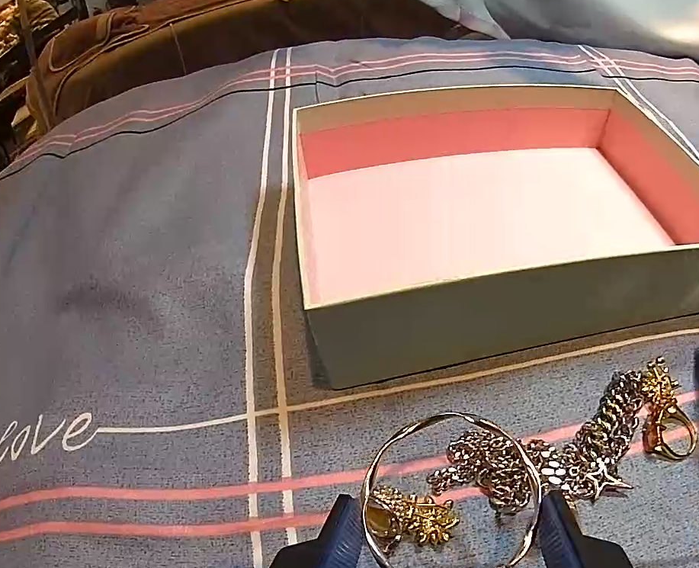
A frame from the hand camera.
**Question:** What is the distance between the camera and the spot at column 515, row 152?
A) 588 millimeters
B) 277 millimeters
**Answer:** B)

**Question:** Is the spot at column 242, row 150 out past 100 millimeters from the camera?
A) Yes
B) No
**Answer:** A)

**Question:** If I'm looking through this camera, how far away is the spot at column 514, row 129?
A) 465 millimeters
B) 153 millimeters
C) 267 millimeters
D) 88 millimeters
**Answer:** C)

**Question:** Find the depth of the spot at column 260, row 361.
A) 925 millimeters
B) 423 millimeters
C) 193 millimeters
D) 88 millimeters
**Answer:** C)

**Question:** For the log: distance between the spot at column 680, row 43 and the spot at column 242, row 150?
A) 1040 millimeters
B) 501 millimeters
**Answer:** B)

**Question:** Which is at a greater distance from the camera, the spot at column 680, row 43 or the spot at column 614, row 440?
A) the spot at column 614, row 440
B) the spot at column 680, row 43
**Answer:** B)

